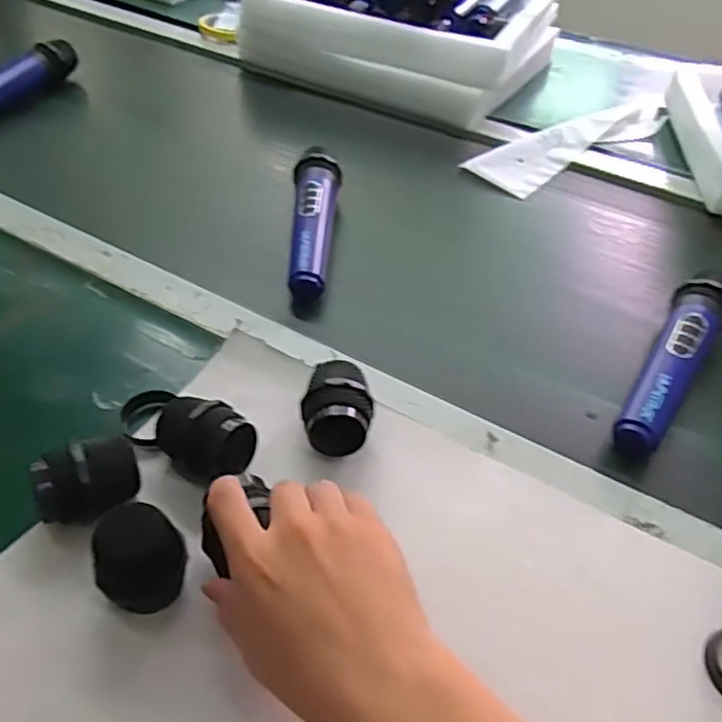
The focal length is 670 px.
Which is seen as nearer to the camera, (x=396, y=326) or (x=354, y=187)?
(x=396, y=326)

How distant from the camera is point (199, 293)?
0.56 m

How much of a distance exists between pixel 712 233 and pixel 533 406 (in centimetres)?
28.2

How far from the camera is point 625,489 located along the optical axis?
447mm

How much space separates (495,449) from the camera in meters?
0.46

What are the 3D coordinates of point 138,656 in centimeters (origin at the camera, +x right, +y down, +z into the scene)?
(-12.0, 15.9, 35.9)

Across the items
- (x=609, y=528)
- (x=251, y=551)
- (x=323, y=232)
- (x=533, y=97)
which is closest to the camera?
(x=251, y=551)

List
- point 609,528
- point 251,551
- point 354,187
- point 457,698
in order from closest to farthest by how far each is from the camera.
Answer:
point 457,698 → point 251,551 → point 609,528 → point 354,187

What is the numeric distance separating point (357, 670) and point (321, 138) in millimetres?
785

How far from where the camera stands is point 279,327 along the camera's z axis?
53.6 cm

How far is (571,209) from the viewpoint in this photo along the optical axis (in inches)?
28.14

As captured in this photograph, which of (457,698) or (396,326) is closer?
(457,698)

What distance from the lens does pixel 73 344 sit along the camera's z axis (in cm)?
52.3

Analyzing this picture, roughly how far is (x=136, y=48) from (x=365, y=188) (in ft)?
2.67

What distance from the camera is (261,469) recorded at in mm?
429

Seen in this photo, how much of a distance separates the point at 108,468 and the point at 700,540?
36.8 centimetres

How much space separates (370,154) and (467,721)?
0.78m

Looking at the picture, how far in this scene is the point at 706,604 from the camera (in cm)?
37.8

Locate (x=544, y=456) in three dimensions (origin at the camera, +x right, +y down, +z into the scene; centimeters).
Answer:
(12.8, 6.6, 46.5)

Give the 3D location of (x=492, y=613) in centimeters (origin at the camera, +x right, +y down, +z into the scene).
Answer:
(7.6, 14.6, 38.6)

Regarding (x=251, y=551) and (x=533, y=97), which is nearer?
(x=251, y=551)

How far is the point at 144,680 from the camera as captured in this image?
35.1 centimetres

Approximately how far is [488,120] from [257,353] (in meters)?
0.48
